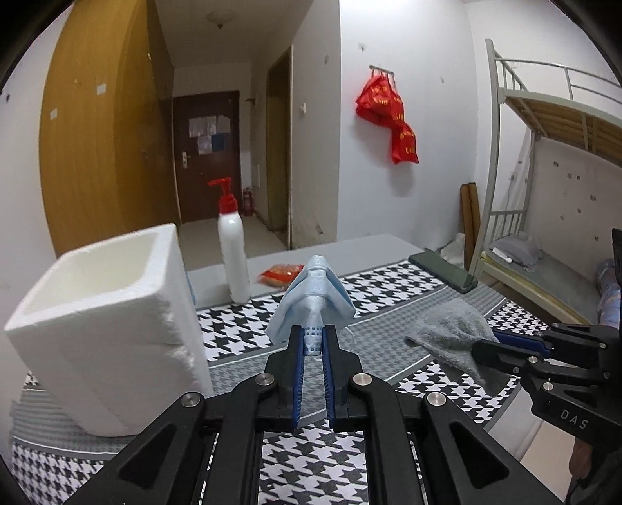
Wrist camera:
Input: Distance from pixel x=331, y=105 to pixel x=417, y=438, in millimeters? Roughly is fine.
Output: 1560
Input: Pick the nearer of pixel x=400, y=217 and pixel x=331, y=105.
Output: pixel x=331, y=105
Input: What's the z-distance of pixel x=287, y=63 from the camera, in millimeters? Roughly is fine.
Output: 1773
Input: does pixel x=417, y=438 sit further than 30 mm away from the lens
(Y/N)
Output: Y.
Input: Check whether the distance from the camera to pixel x=379, y=79 exceeds 500 mm. (Y/N)
Output: Y.
Input: Compare pixel x=337, y=465 with pixel x=250, y=300: which one is closer to the camera?
Output: pixel x=337, y=465
Input: Say how far pixel x=379, y=79 is from pixel x=400, y=217. Answer in millimeters. Roughly is fine.
Output: 998
